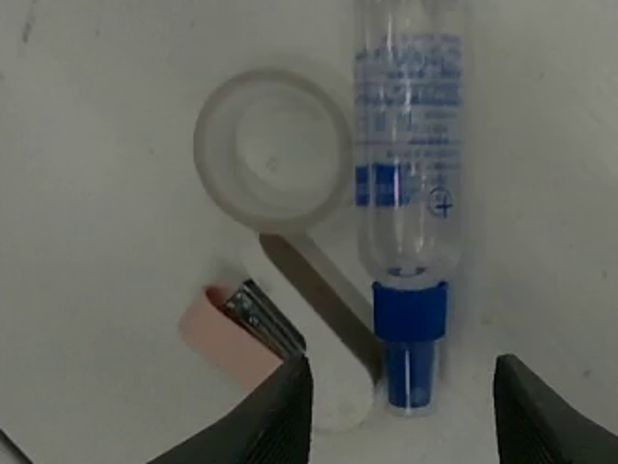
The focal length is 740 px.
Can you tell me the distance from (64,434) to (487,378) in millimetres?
153

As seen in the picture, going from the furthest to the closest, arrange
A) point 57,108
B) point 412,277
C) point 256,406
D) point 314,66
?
point 57,108 → point 314,66 → point 412,277 → point 256,406

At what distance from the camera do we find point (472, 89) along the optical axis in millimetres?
219

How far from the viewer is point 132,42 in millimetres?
247

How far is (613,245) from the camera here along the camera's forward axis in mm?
213

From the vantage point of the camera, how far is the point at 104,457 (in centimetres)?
27.2

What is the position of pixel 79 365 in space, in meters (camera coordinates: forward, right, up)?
(0.269, -0.079, -0.047)

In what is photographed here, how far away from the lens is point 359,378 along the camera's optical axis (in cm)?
21.4

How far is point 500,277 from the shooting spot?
22.4 centimetres

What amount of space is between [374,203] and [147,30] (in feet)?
0.312

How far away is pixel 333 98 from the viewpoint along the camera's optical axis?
0.758 ft

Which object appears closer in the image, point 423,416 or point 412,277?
point 412,277

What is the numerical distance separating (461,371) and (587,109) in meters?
0.090

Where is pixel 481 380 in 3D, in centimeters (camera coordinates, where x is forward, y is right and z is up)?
(23.0, 5.5, -4.7)

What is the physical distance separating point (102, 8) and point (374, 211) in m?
0.112

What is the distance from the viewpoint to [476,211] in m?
0.224

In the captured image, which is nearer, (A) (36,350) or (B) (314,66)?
(B) (314,66)

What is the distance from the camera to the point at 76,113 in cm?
25.6

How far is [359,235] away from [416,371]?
0.043 meters

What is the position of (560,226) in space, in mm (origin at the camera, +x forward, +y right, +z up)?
(217, 76, 2)

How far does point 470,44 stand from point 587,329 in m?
0.094

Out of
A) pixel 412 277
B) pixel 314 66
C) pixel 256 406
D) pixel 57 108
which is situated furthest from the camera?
pixel 57 108

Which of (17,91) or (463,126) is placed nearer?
(463,126)
